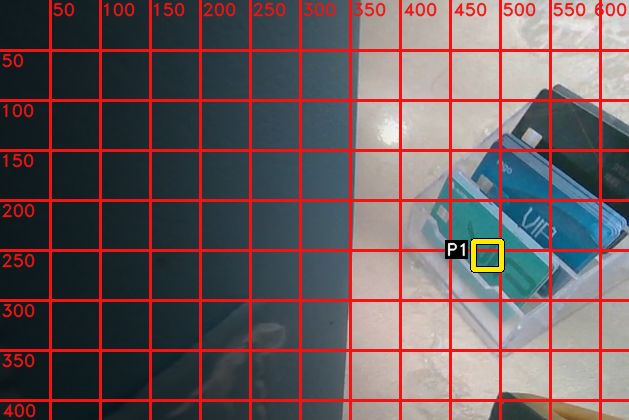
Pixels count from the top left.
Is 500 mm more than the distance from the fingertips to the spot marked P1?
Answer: yes
